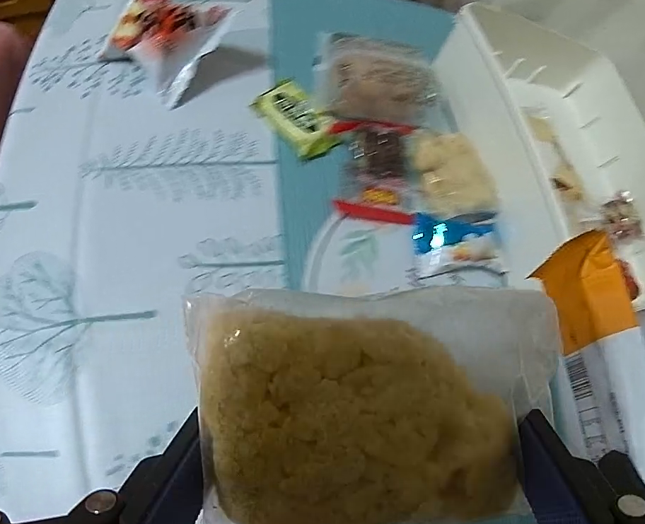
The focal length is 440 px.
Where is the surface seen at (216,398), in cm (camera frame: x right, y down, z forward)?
(-2.5, 3.0, 9.4)

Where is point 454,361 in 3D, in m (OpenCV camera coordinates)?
(0.031, 0.023, 0.096)

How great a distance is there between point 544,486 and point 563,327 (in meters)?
0.09

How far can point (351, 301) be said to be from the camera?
0.327ft

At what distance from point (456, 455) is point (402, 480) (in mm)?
14

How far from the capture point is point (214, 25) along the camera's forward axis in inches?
11.85

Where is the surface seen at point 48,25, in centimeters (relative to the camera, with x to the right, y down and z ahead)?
(-27.3, -23.7, 31.9)

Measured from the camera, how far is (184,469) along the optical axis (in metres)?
0.08

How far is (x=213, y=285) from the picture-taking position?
28.4 cm

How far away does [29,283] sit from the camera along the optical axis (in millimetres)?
247

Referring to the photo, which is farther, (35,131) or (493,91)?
(493,91)

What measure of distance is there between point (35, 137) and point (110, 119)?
0.07 meters

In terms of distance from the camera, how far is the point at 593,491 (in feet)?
0.22

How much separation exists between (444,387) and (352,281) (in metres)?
0.22

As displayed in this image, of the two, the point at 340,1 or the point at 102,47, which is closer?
the point at 102,47

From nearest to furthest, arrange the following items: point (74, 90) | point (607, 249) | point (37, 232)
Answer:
1. point (607, 249)
2. point (37, 232)
3. point (74, 90)

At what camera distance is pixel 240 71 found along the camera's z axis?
354mm

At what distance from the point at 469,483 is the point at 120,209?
0.906 feet

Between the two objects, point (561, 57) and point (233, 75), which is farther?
point (561, 57)

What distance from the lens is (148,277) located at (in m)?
0.27

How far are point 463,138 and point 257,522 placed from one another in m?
0.35

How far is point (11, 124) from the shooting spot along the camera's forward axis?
0.28 meters

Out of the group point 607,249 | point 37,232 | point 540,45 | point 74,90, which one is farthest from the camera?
point 540,45
